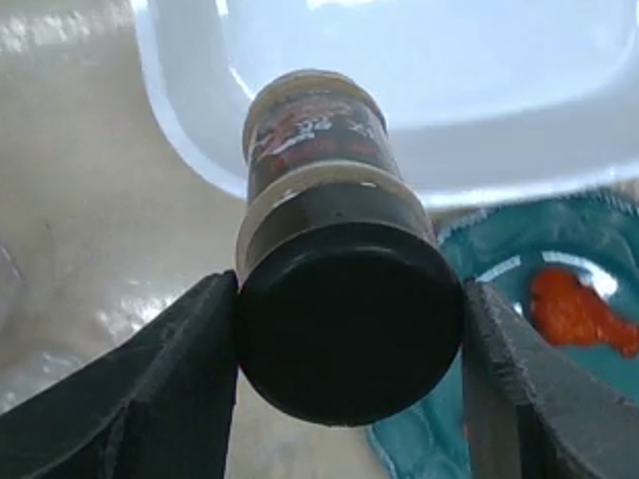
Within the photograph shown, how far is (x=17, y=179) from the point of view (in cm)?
41.6

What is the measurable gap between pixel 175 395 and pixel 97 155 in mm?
331

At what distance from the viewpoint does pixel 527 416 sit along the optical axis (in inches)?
3.31

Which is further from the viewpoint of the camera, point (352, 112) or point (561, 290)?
point (561, 290)

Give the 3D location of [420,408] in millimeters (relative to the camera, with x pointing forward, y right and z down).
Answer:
(436, 55, 89)

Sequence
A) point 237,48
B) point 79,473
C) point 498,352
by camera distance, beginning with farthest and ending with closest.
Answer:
point 237,48 → point 498,352 → point 79,473

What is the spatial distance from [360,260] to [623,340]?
1.086 feet

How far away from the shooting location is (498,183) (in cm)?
34.3

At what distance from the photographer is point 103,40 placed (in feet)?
1.323

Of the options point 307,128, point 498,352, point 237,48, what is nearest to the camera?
point 498,352

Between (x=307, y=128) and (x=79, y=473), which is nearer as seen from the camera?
(x=79, y=473)

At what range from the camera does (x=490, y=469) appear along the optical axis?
10.8 centimetres

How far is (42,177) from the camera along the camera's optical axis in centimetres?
41.6

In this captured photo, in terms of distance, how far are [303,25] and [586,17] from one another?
0.150 m

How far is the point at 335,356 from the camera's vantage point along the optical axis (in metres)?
0.136

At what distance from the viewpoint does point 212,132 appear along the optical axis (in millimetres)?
358

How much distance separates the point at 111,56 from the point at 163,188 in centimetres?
7.1

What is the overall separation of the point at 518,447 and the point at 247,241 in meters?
0.074

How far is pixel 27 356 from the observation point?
434 millimetres

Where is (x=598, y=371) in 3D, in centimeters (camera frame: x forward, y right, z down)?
(43.4, 15.3, 7.2)

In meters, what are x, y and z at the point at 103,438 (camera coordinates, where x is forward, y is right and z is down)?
(0.082, -0.021, 0.019)

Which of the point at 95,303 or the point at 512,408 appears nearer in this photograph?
the point at 512,408

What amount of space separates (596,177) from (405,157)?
0.300 feet
